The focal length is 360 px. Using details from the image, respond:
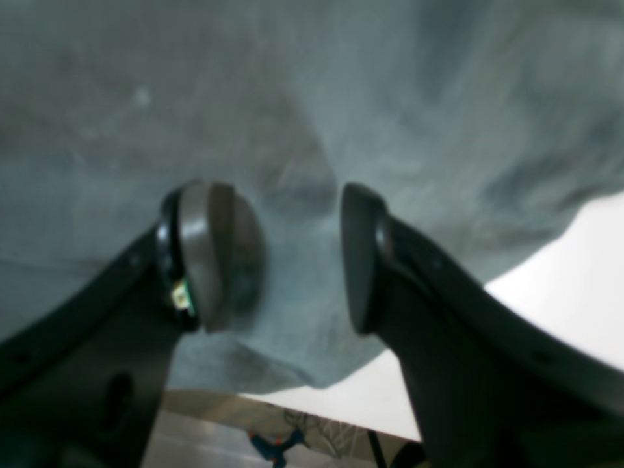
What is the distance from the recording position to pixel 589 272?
15.8 centimetres

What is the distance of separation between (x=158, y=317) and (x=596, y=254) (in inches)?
6.65

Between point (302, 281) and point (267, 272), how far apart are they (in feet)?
0.048

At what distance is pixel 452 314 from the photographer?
0.219 feet

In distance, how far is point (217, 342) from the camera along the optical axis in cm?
15.0

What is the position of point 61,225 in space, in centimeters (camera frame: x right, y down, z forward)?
(-8.5, -0.3, 11.4)

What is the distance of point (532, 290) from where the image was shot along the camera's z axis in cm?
15.8

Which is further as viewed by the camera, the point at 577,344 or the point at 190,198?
the point at 577,344

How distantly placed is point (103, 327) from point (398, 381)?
0.149m

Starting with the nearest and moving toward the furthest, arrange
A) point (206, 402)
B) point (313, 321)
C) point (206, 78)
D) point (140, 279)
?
point (140, 279) → point (206, 78) → point (313, 321) → point (206, 402)

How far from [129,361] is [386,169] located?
3.63 inches

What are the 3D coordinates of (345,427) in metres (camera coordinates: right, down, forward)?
(0.124, 0.736, 1.364)

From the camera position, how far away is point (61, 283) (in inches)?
4.56

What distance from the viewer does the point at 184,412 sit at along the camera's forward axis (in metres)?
1.239

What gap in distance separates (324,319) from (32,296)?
10.7cm

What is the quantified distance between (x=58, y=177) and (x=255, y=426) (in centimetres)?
142.6

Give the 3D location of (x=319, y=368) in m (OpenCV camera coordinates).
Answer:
(0.003, 0.059, 0.156)

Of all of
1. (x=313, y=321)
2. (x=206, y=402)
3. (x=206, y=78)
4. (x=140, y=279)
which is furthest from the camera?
(x=206, y=402)

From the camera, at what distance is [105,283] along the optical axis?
71 mm

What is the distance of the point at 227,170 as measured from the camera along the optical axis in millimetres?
118

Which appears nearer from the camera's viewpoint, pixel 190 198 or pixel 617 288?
pixel 190 198

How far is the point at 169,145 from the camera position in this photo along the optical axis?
115 millimetres

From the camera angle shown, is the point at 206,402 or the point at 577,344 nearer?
the point at 577,344
